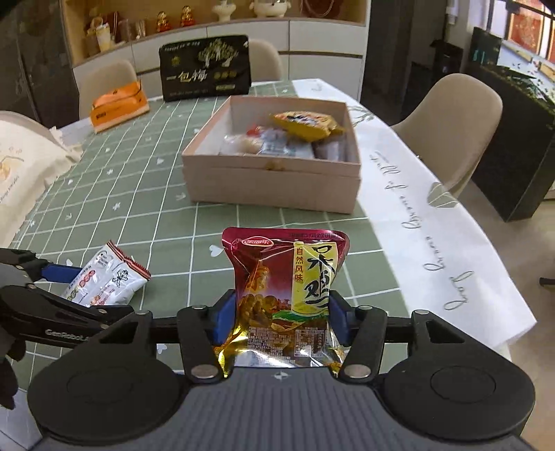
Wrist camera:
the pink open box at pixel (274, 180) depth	27.6 cm
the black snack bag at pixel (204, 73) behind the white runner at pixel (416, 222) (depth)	25.3 cm
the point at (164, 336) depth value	8.0 cm
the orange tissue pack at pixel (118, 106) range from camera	48.4 cm
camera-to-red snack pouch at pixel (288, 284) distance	12.8 cm
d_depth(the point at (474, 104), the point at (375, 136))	22.2 cm
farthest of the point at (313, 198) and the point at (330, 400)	the point at (313, 198)
